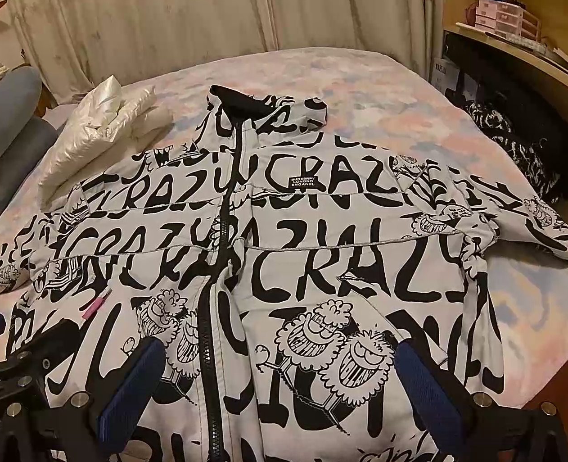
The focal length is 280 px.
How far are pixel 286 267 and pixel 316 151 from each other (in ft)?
0.873

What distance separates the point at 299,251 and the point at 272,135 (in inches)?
11.85

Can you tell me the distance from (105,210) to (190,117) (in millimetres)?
392

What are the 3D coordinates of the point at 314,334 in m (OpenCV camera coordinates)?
(0.028, 0.091, 0.233)

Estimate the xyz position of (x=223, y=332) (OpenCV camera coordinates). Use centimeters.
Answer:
(-5.4, 8.9, 23.0)

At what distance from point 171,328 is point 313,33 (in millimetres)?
1516

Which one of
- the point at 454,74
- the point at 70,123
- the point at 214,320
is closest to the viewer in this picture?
the point at 214,320

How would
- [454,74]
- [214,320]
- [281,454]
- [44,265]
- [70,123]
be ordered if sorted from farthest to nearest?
[454,74], [70,123], [44,265], [214,320], [281,454]

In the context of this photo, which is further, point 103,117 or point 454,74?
point 454,74

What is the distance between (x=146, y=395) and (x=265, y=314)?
0.184m

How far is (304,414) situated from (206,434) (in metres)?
0.084

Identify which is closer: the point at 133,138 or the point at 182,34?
the point at 133,138

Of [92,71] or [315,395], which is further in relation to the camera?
[92,71]

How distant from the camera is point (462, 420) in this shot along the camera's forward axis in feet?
0.172

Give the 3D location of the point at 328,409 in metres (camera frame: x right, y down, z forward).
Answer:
(0.036, 0.138, 0.183)

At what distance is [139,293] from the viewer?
0.293 m

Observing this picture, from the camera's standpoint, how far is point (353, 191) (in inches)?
16.01

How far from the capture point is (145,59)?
122.4 centimetres

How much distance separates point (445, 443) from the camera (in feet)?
0.185

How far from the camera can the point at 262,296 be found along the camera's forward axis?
29.3 centimetres

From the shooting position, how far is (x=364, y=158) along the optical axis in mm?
469

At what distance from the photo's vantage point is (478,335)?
0.201 m

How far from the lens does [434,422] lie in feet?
0.217
